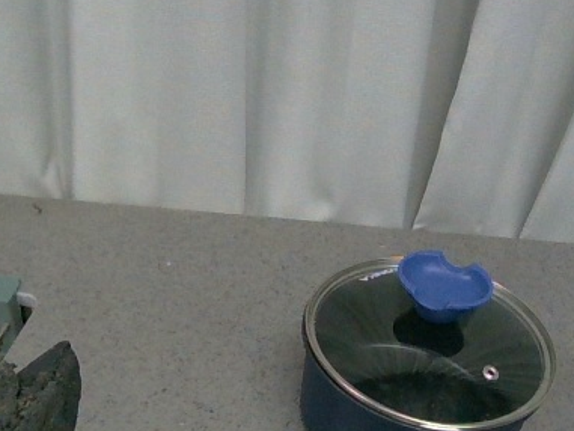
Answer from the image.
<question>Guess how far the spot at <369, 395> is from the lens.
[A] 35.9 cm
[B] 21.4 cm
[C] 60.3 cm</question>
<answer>[A] 35.9 cm</answer>
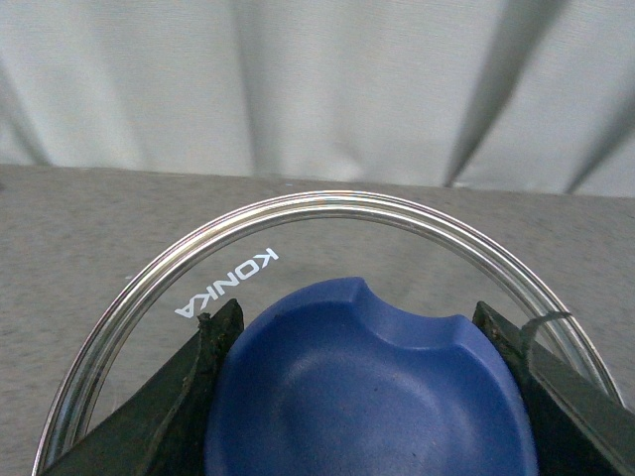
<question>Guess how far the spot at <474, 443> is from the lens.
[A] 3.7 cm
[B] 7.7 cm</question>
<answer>[B] 7.7 cm</answer>
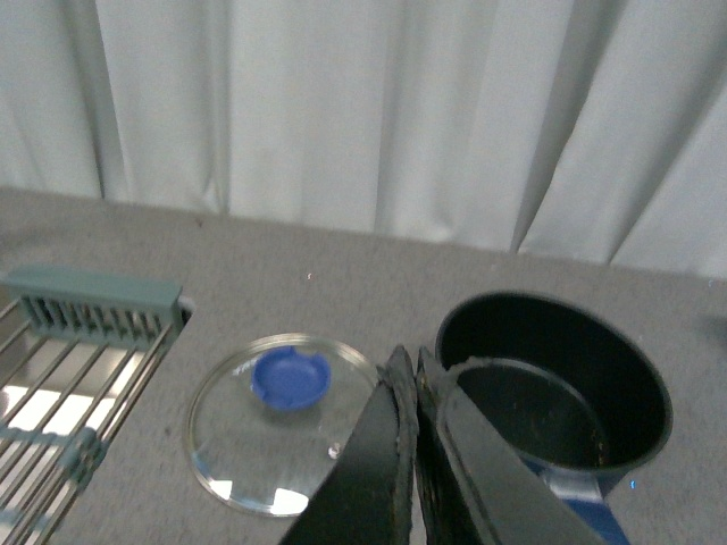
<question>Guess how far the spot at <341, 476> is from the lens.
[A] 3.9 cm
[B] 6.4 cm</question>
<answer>[B] 6.4 cm</answer>
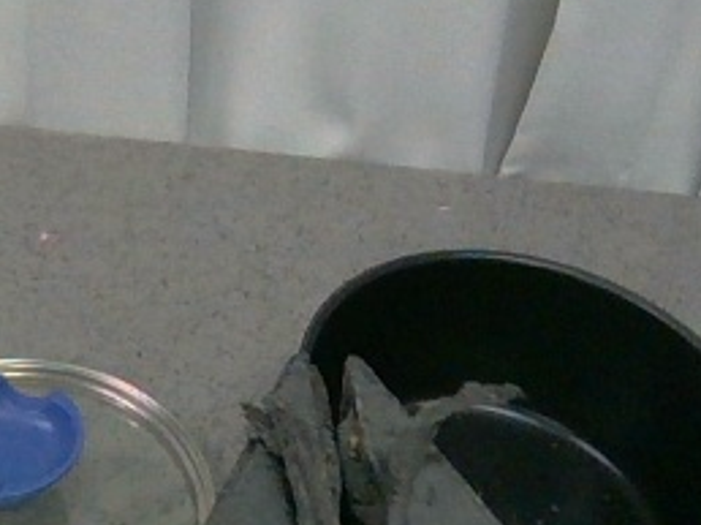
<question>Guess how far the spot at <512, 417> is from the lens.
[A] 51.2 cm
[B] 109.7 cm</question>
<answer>[A] 51.2 cm</answer>
